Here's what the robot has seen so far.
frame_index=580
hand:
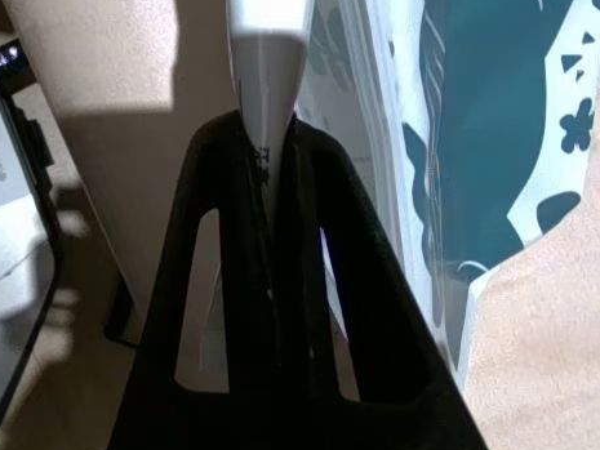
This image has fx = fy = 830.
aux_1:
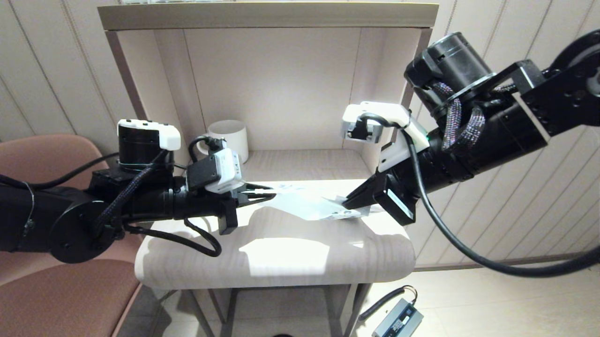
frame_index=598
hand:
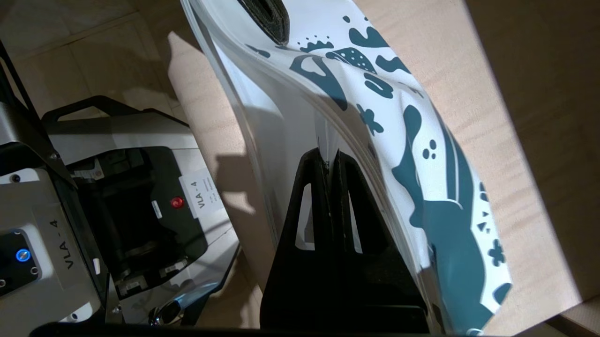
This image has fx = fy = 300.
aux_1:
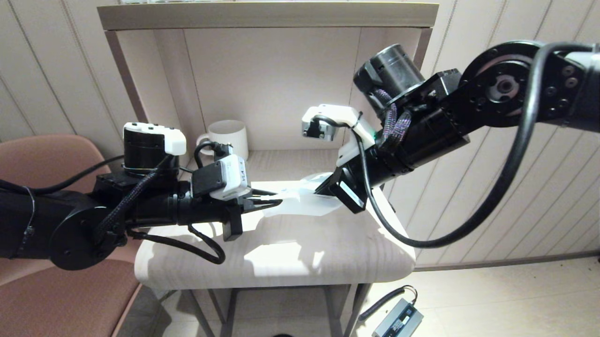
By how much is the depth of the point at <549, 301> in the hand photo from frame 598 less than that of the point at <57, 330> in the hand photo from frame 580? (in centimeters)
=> 75.2
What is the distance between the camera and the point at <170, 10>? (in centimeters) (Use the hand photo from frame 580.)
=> 21.1
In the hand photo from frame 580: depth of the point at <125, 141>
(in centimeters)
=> 21.7
